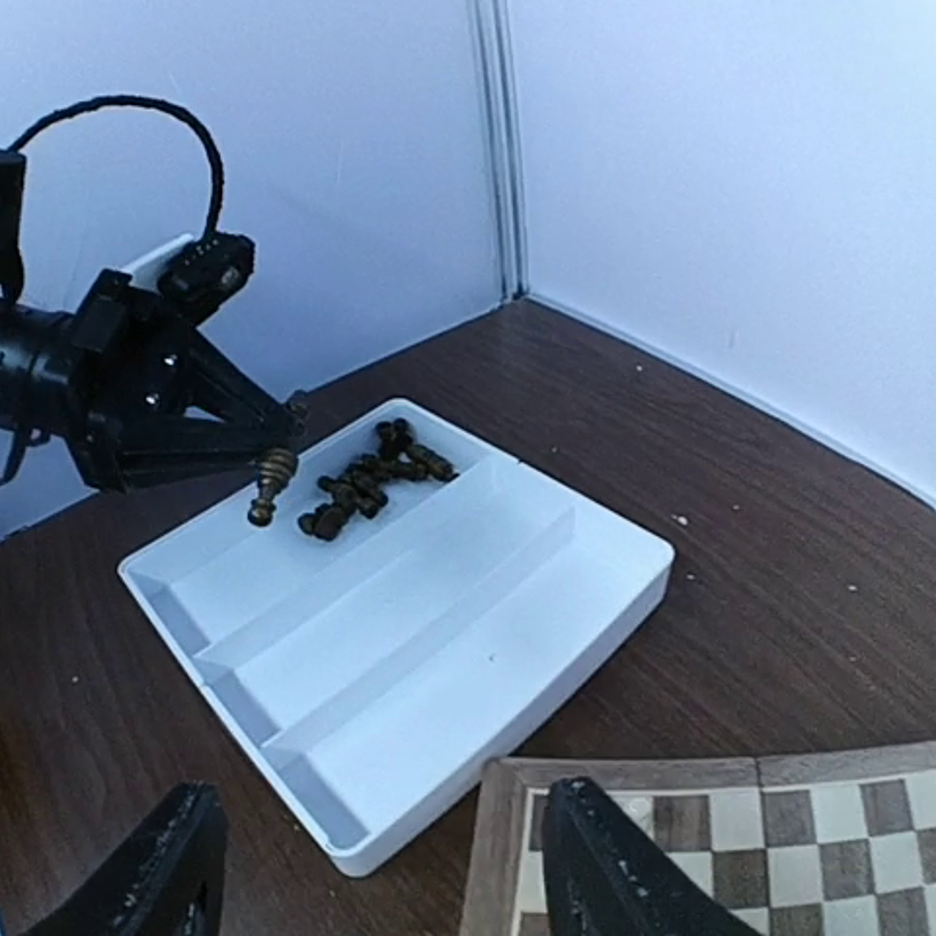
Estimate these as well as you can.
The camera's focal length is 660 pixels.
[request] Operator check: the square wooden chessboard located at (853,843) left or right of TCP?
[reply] Right.
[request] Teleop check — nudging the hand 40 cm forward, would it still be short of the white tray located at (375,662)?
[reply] Nope.
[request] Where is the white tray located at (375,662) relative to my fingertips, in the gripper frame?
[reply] Left 0.2 cm / down 16.2 cm / forward 22.6 cm.
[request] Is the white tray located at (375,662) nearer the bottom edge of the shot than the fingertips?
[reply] Nope.
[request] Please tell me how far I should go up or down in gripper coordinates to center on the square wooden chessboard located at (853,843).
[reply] Down 17.3 cm.
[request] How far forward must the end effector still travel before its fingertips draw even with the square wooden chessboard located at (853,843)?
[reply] 7.1 cm.
